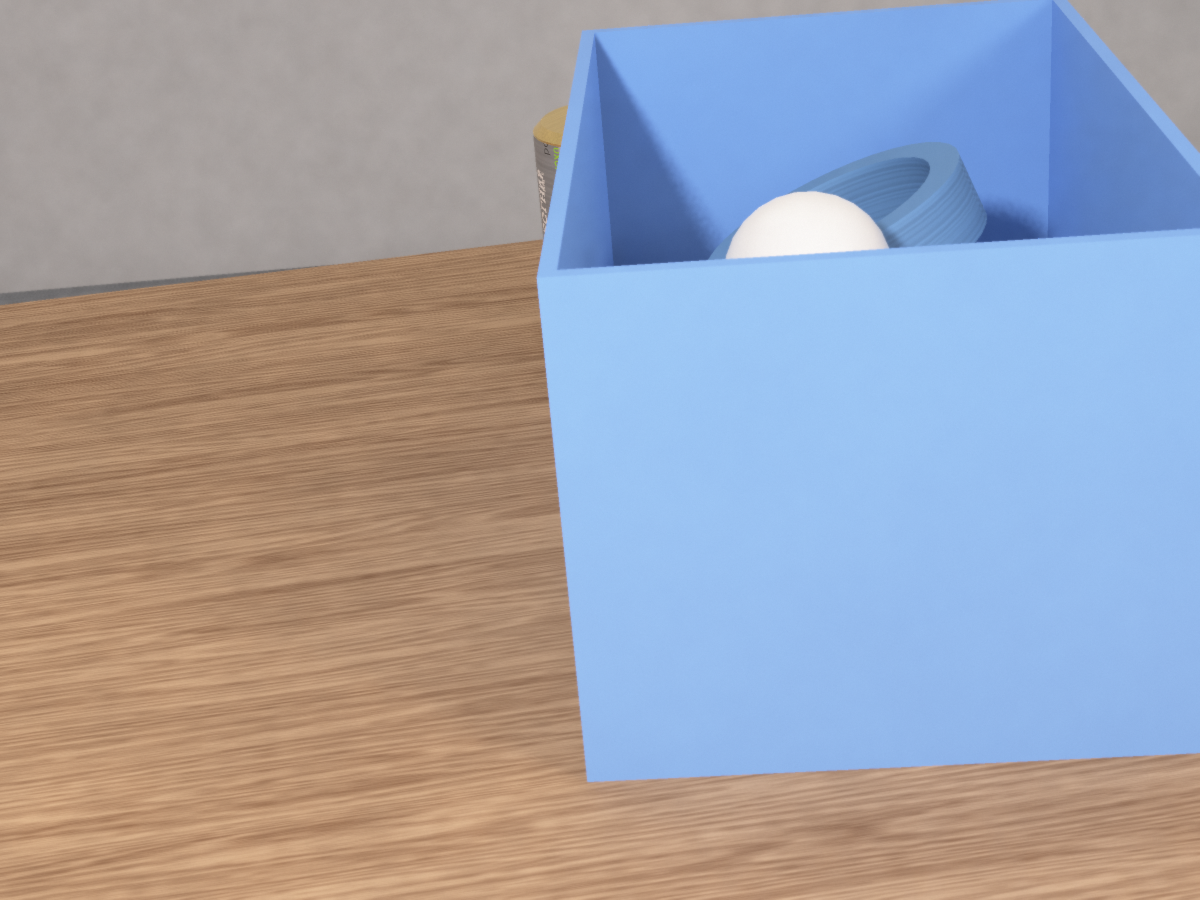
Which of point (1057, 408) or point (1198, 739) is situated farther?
point (1198, 739)

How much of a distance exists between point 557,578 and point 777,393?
0.204 metres

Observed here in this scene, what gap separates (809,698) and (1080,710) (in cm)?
8.3

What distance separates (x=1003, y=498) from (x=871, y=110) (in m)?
0.297

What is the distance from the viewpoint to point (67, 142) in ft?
10.006

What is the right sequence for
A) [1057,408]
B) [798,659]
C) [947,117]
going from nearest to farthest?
[1057,408] → [798,659] → [947,117]

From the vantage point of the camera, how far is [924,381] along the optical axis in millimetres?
545

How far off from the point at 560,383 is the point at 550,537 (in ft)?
0.717

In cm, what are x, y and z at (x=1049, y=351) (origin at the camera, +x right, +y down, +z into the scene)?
(12.7, -2.8, 53.9)

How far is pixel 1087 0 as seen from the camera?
3001 mm

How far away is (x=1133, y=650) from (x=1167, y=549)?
3.5 cm

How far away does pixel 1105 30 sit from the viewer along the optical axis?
3022 millimetres

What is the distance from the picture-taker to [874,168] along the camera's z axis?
69.5 centimetres

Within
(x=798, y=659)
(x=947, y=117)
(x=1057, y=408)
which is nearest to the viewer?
(x=1057, y=408)

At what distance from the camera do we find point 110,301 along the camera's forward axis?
105.5cm

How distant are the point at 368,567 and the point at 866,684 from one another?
0.780 ft

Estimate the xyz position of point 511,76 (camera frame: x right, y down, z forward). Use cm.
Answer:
(-14.0, -59.0, 302.5)

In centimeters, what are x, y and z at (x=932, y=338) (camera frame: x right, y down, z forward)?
(9.4, -3.1, 53.9)

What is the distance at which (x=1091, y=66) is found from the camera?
0.717 metres

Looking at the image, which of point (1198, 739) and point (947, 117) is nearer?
point (1198, 739)

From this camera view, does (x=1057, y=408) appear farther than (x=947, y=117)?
No

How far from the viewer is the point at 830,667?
58.6 centimetres

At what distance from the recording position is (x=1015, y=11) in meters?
0.791
